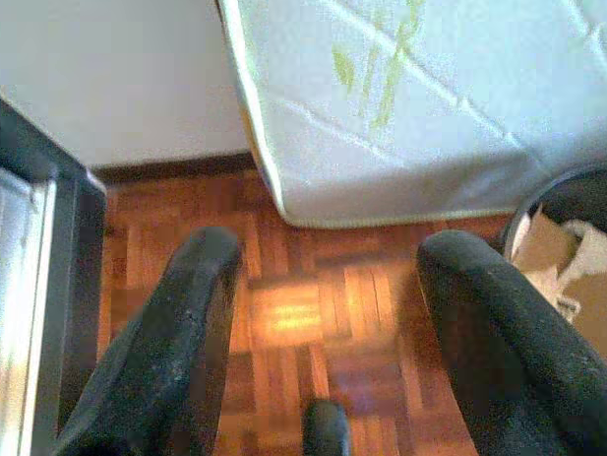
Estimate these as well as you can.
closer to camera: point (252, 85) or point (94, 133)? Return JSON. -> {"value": "point (252, 85)"}
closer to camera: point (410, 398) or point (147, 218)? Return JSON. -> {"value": "point (410, 398)"}
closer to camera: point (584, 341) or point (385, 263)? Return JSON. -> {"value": "point (584, 341)"}
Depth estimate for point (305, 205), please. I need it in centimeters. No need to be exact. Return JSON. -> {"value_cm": 61}
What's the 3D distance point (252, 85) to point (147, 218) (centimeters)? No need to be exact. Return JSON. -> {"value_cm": 52}
